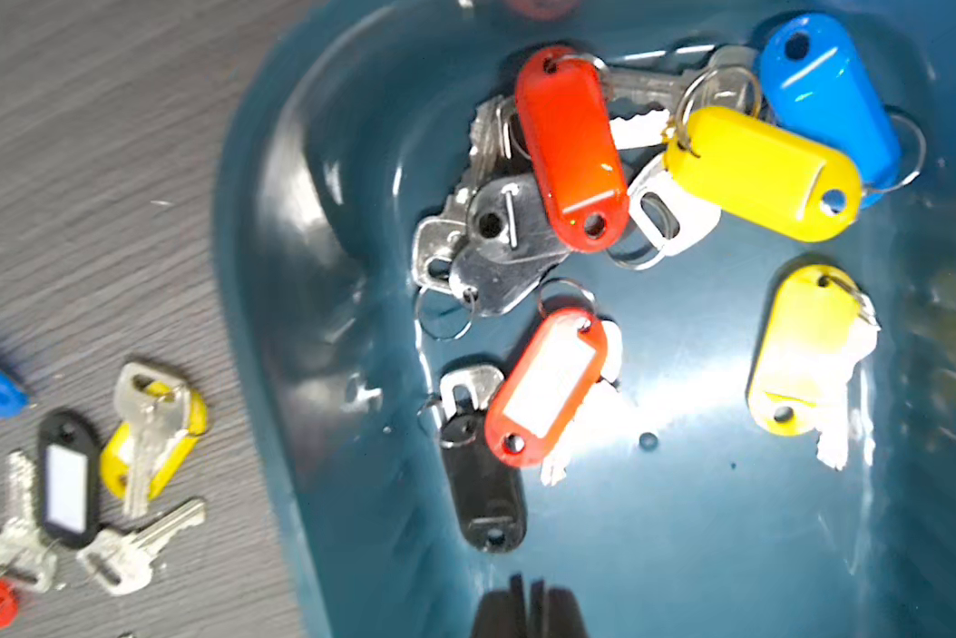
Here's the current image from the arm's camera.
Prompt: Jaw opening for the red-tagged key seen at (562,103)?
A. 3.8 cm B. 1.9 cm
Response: B. 1.9 cm

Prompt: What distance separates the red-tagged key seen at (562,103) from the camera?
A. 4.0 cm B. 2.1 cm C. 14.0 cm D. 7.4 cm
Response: C. 14.0 cm

